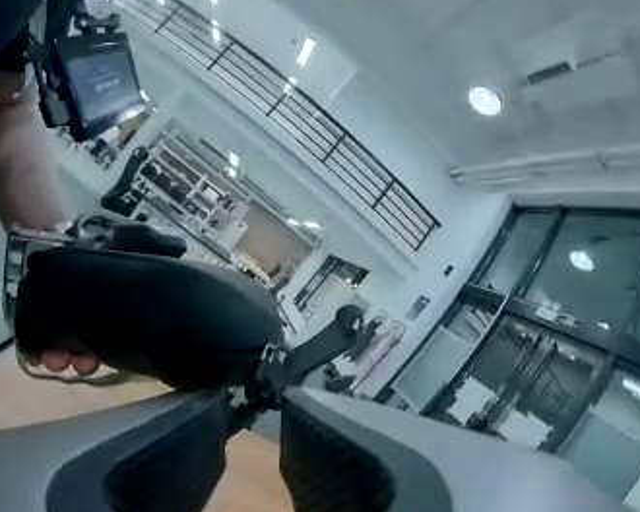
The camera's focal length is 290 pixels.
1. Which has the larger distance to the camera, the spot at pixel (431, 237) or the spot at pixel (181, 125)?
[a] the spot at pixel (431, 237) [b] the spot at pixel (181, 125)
a
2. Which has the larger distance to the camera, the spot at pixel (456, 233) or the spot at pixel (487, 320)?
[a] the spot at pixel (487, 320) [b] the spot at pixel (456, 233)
b
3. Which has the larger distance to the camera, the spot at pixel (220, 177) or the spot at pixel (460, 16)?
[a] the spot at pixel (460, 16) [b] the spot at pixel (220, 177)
b
